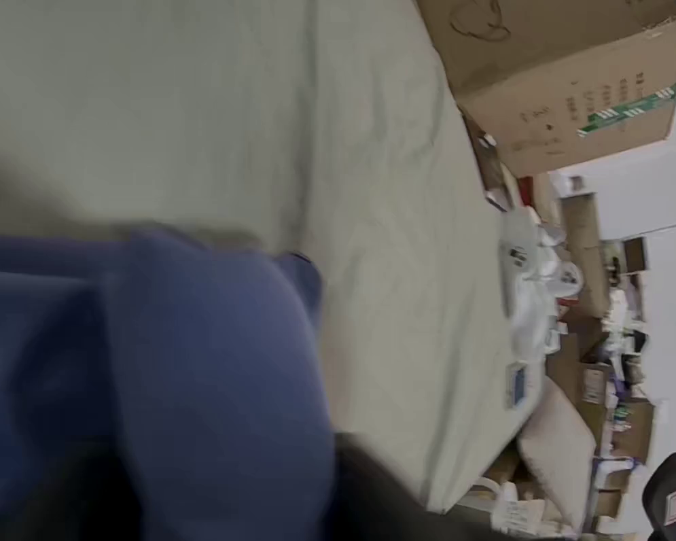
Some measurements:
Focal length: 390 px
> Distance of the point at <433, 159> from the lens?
Approximately 45.7 cm
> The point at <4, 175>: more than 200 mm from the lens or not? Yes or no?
No
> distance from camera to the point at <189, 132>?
Approximately 17.6 cm
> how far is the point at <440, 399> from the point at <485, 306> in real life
Approximately 20.7 cm
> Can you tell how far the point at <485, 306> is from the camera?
Approximately 54.1 cm
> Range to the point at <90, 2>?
Approximately 13.7 cm
